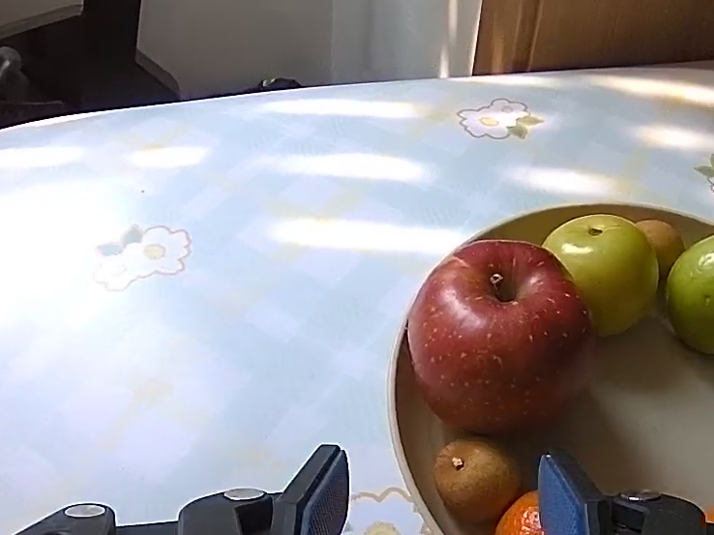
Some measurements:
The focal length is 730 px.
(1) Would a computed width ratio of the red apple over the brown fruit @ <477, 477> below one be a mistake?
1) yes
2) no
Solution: 1) yes
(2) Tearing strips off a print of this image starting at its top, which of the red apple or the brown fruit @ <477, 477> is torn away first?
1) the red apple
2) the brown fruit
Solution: 1) the red apple
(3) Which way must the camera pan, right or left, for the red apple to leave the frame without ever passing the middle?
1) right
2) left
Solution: 2) left
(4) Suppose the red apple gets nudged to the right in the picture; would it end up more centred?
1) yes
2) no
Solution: 2) no
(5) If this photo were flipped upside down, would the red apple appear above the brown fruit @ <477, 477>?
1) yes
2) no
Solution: 2) no
